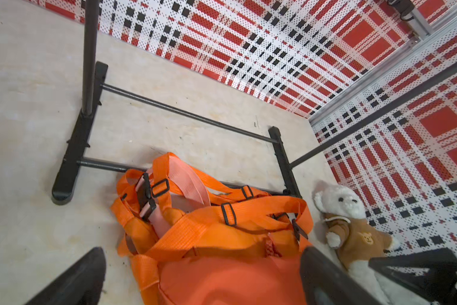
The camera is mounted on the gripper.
> Hey, is the bag @ (178, 220) within 20 inches of your fingertips right now?
Yes
